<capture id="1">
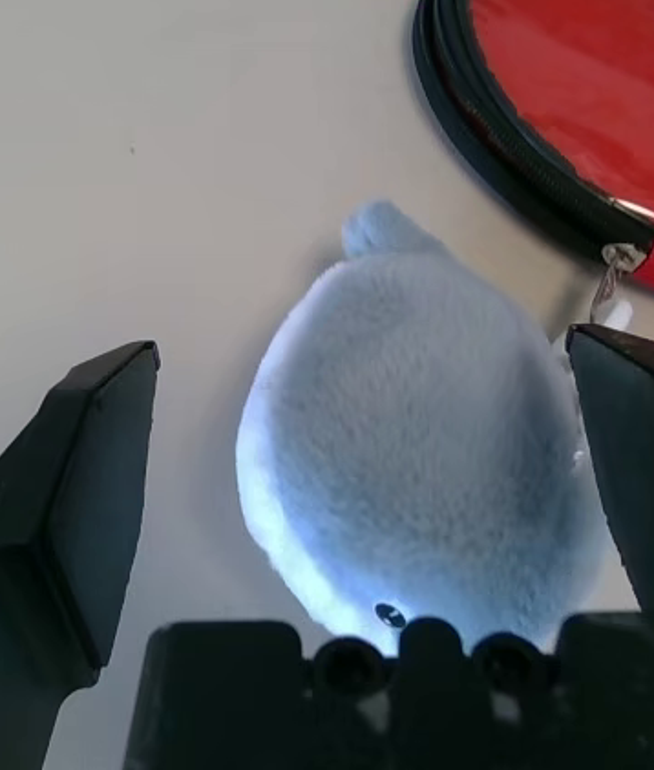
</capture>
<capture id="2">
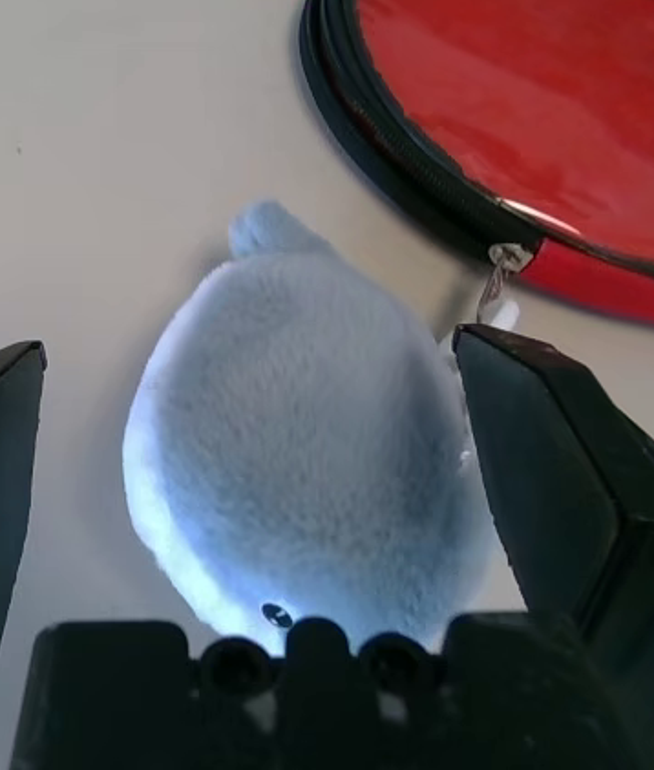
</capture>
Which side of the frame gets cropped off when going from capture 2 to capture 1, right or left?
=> right
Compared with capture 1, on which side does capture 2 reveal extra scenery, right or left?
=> right
